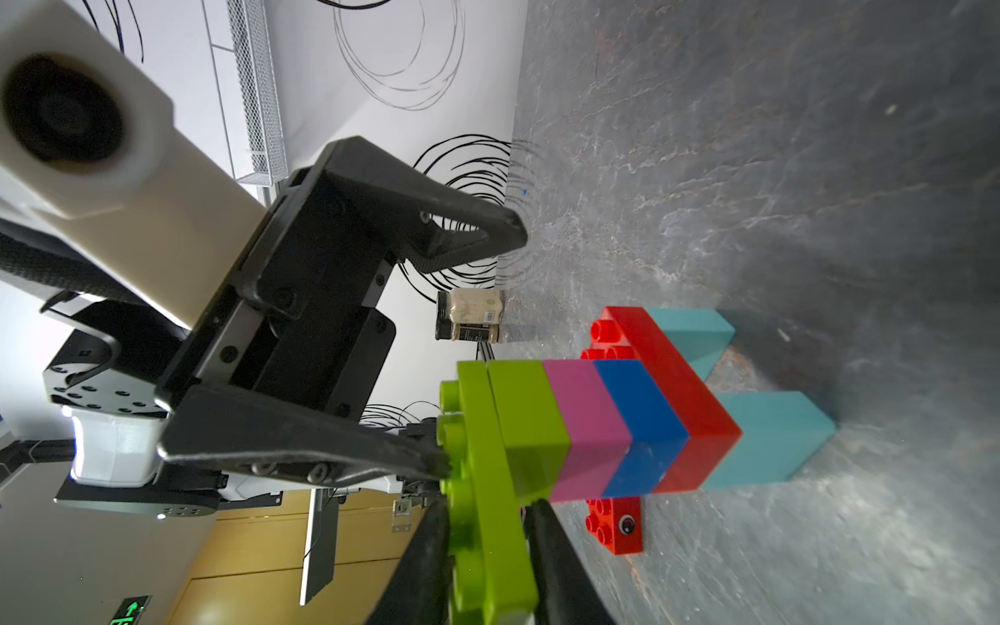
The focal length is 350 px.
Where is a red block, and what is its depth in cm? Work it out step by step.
Location: (616, 515)
Edge pixels: (586, 527), (640, 525)
Size in the image = sqrt((640 - 586)^2 + (527 - 525)^2) = 54 px
Physical size ≈ 3.4 cm
Distance = focal length * physical size / size in the image = 350 * 3.4 / 54 = 22.0 cm
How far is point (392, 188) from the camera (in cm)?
12.3
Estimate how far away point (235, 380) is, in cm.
12.9
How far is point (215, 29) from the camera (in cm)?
48.7
